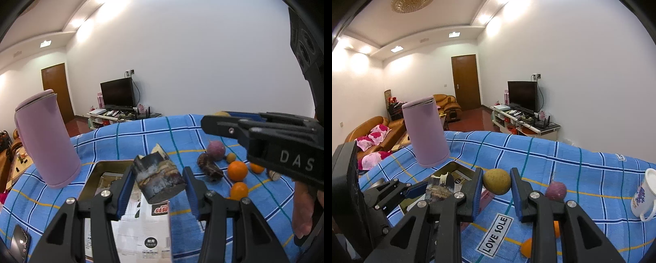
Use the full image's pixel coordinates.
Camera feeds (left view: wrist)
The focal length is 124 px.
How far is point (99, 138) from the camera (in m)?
0.35
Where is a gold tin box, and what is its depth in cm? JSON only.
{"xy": [105, 168], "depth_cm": 25.4}
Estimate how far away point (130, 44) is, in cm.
139.7
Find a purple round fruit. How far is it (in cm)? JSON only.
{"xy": [216, 150], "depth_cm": 26.4}
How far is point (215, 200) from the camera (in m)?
0.07
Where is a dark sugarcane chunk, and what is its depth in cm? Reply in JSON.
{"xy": [159, 178], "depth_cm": 8.8}
